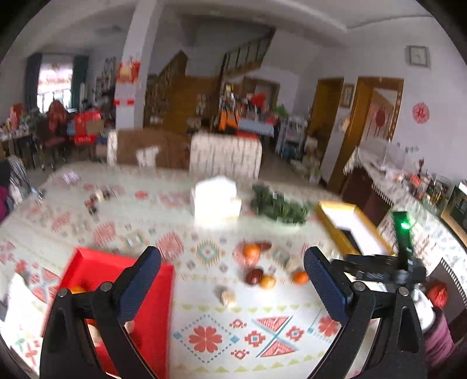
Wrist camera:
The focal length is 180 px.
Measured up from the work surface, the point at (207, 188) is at 7.1 cm.
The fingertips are 23.1 cm off the work surface.
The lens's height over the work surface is 32.6 cm.
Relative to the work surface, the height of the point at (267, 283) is 2.3 cm.
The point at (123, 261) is 2.7 cm above the work surface.
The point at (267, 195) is 5.6 cm above the work surface.
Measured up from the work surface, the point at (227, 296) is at 1.9 cm.
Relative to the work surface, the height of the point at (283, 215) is 3.3 cm.
